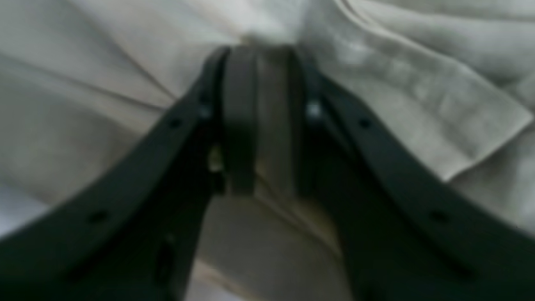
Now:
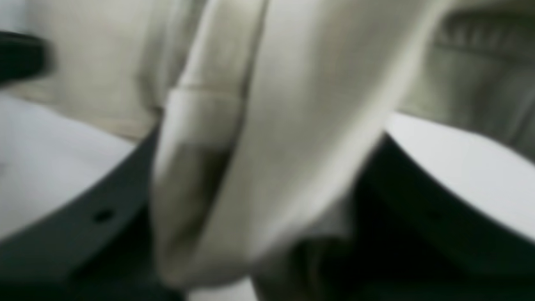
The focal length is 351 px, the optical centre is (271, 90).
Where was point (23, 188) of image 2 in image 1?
out of view
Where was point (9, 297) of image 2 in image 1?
on the gripper
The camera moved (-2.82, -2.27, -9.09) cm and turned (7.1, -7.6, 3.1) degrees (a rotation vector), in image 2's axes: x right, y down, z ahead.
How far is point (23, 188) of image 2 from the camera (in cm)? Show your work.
Same point in image 1: out of view, so can't triangulate
Estimated depth: about 33.3 cm
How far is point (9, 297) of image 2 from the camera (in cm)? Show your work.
Same point in image 1: it moves with the camera, so can't triangulate
Estimated depth: about 3.9 cm
